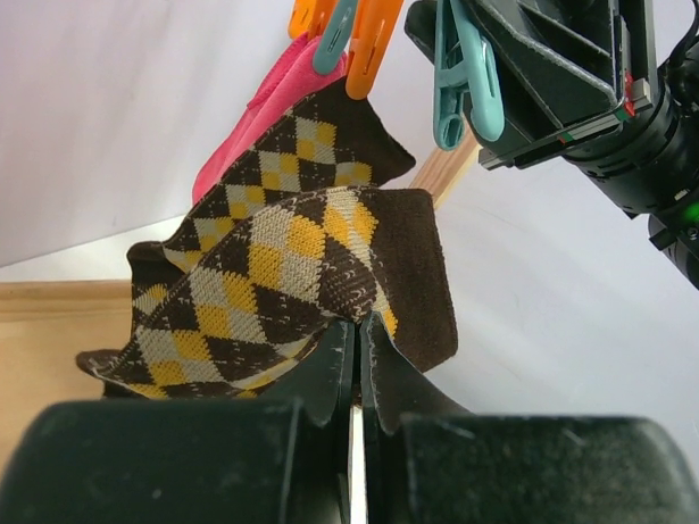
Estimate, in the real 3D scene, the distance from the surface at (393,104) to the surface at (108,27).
41.2 centimetres

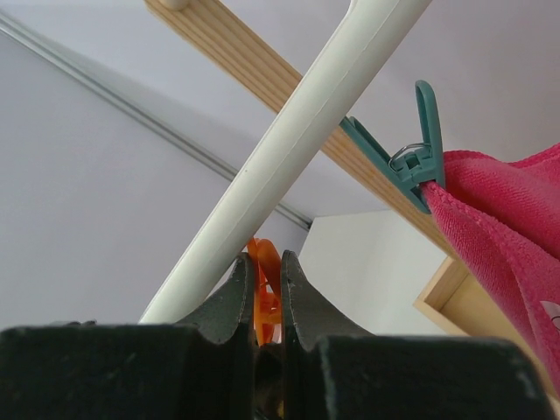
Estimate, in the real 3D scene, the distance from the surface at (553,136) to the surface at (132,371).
55.6 centimetres

